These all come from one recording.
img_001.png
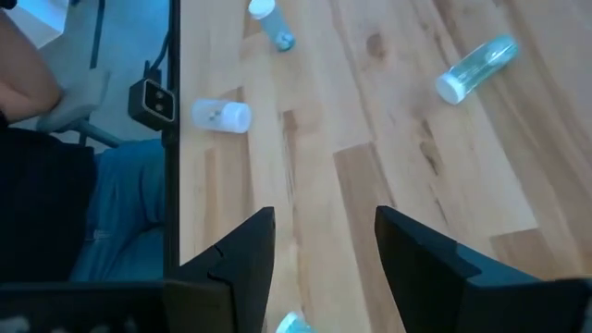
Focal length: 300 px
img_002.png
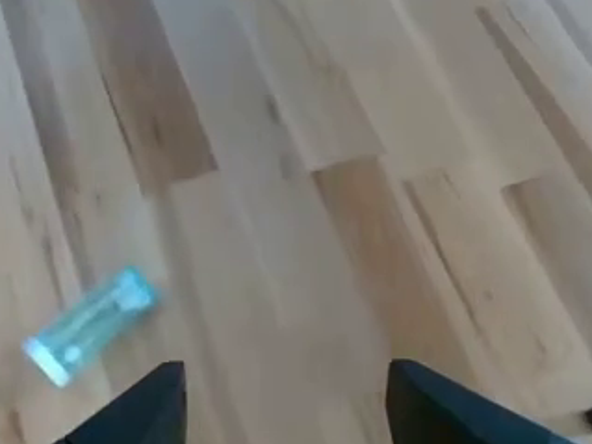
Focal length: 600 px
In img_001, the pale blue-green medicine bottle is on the right.
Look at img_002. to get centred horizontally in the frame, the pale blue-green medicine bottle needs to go right.
